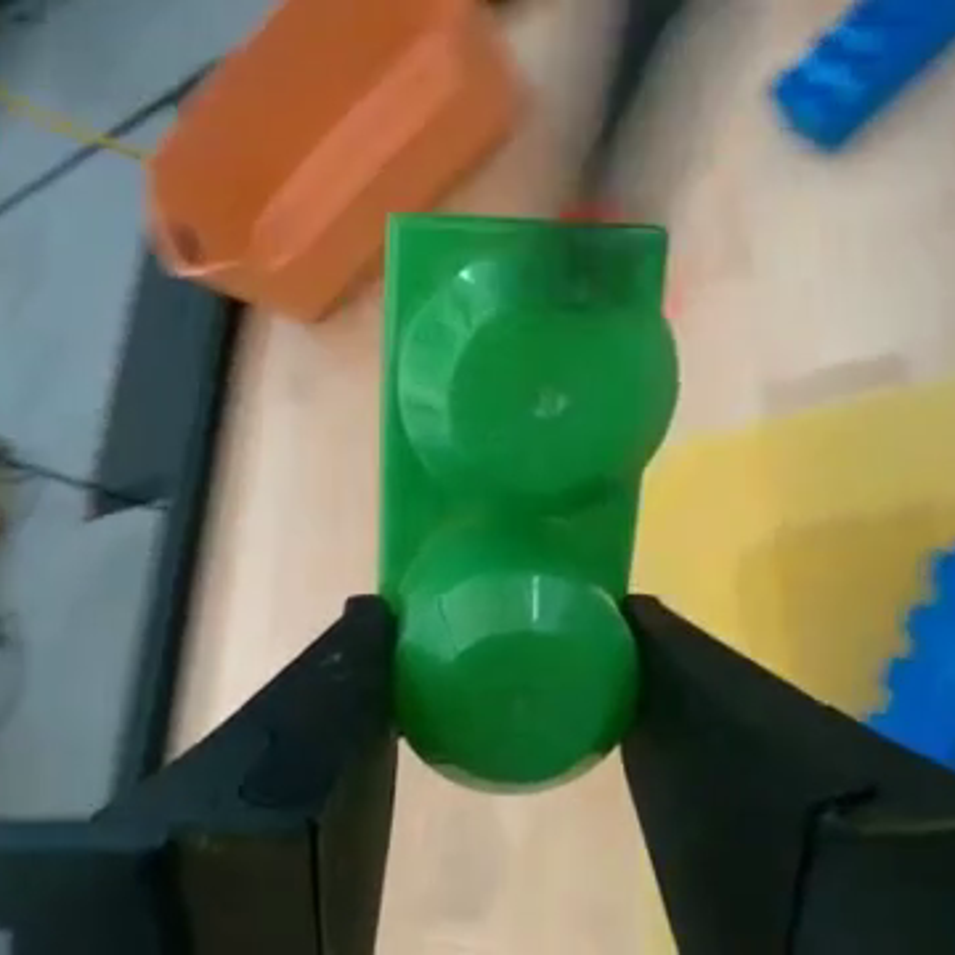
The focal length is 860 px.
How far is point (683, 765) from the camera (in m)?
0.085
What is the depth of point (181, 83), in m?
2.846
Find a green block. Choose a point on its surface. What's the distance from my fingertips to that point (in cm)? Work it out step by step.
Where the fingertips would meet: pixel (518, 634), depth ≈ 11.0 cm
Green block: pixel (529, 343), depth ≈ 8.3 cm
Forward = object depth − fingertip depth = 8.3 − 11.0 = -2.7 cm
Right of the fingertips ≈ -0.1 cm
Down from the fingertips ≈ -3.3 cm
Total distance = √(forward² + right² + down²) = √((-2.7)² + (-0.1)² + (-3.3)²) = 4.3 cm
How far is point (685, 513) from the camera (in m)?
0.253
